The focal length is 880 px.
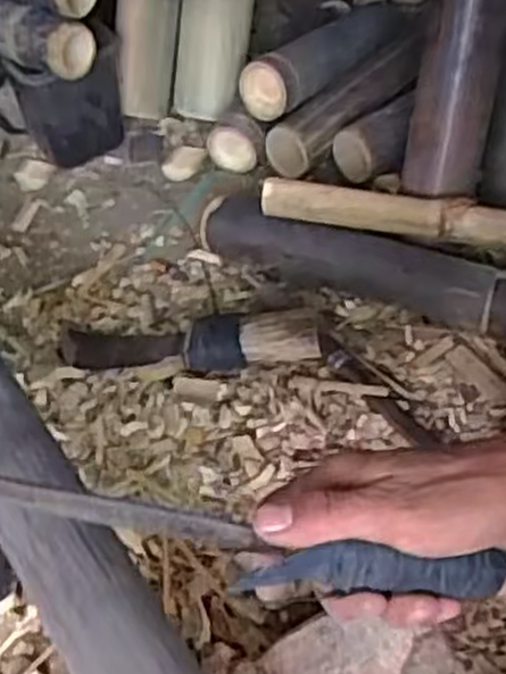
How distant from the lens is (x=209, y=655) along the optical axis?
22.11 inches

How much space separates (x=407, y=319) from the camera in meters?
0.77

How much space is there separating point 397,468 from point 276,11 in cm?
82.2

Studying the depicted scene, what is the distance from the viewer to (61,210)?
2.959ft

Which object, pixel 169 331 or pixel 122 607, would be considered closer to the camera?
pixel 122 607

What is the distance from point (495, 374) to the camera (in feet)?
2.39

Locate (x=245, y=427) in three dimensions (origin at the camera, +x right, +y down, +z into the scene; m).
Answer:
(-0.007, 0.072, 0.694)

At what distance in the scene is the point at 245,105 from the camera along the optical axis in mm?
894

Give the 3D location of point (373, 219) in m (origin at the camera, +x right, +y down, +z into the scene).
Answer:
(0.101, -0.099, 0.754)

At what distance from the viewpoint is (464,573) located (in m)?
0.42

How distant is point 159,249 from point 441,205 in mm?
273

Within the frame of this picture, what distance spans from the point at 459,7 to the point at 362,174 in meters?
0.20

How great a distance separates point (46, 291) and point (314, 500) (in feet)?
1.62

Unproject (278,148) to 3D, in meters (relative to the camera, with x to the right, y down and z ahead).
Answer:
(0.024, -0.189, 0.883)

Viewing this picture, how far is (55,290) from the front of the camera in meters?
0.82

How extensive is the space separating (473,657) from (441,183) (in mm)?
385

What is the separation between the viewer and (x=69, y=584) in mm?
472

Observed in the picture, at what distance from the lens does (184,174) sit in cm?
92.6

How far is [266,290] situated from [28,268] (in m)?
0.24
